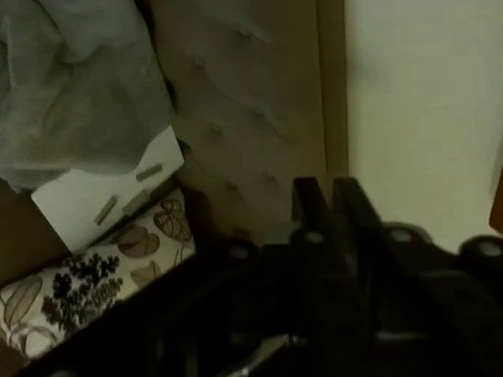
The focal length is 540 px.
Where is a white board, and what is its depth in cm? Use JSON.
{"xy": [105, 197], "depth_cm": 108.3}
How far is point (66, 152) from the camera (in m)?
0.858
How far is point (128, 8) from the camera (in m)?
0.875
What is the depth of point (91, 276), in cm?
108.7
